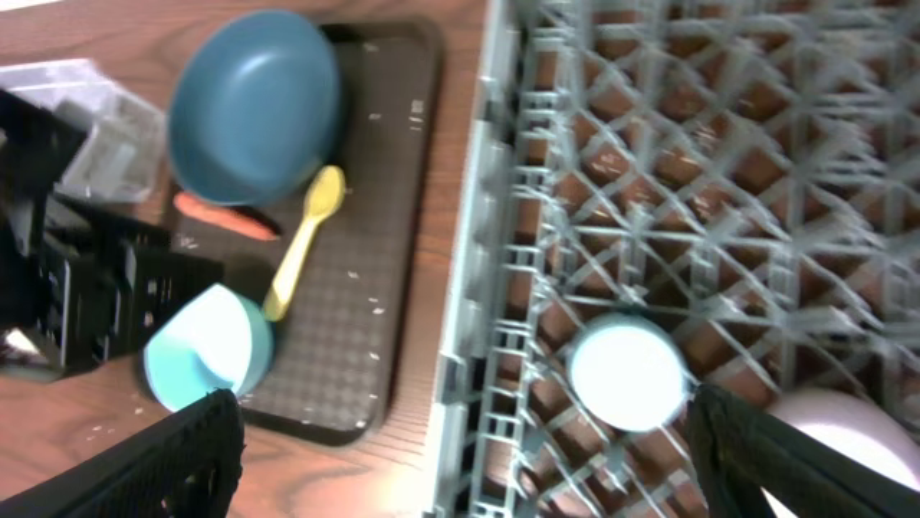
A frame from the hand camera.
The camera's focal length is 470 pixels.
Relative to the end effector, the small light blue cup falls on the left.
